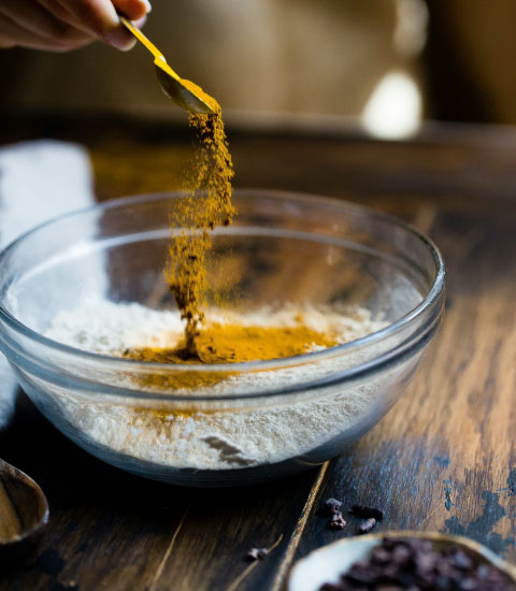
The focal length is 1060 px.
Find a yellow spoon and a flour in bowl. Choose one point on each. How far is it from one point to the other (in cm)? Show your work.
Yellow spoon: pixel (173, 80), depth ~ 52.7 cm
Flour in bowl: pixel (220, 423), depth ~ 49.6 cm
Gap in the image plane ~ 16.9 cm
Depth gap = 52.7 - 49.6 = 3.1 cm
Straight-line distance = sqrt(gap in the image plane**2 + depth gap**2) = sqrt(16.9**2 + 3.1**2) = 17.2 cm
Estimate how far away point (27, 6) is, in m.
0.62
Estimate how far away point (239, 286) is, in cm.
68.5
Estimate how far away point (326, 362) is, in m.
0.48
